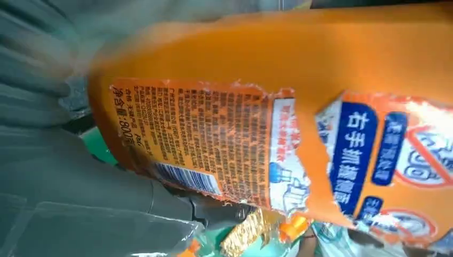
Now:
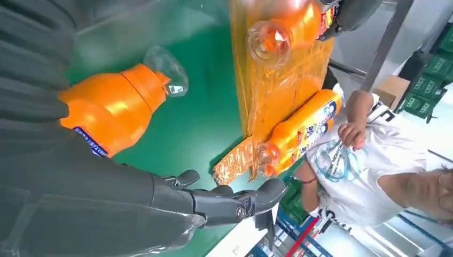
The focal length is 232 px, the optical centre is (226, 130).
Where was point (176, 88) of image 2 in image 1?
hidden
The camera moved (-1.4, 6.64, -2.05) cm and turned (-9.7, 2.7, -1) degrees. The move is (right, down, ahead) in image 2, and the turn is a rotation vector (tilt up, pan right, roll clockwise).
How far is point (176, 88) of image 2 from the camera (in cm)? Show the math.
In image 1: hidden, so can't triangulate
Depth: about 25.2 cm
